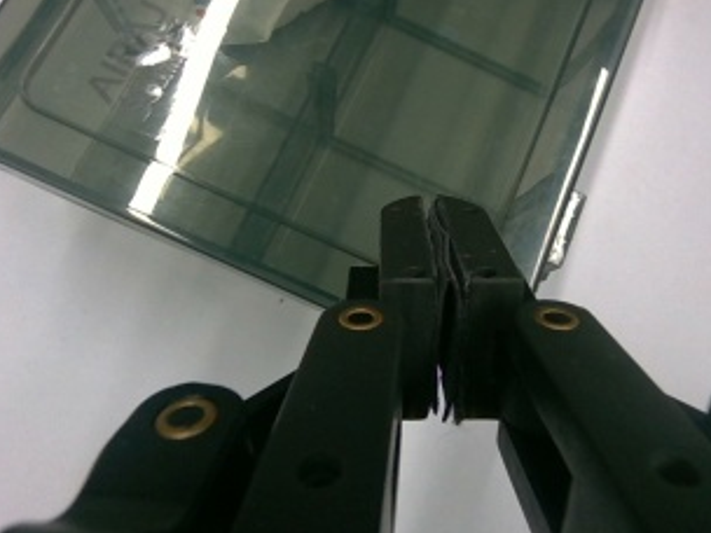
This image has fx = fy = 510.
distance from camera to pixel column 73, row 146? Answer in centimeters. Answer: The range from the camera to pixel column 73, row 146 is 15.5 centimetres.
distance from camera to pixel column 429, row 239? Answer in centimeters. Answer: The range from the camera to pixel column 429, row 239 is 9.7 centimetres.
distance from camera to pixel column 134, row 398? Answer in centimeters. Answer: The range from the camera to pixel column 134, row 398 is 14.8 centimetres.
distance from camera to pixel column 630, row 279? Answer in centimeters. Answer: The range from the camera to pixel column 630, row 279 is 16.0 centimetres.
distance from camera to pixel column 494, row 61? Answer in centimeters. Answer: The range from the camera to pixel column 494, row 61 is 16.8 centimetres.
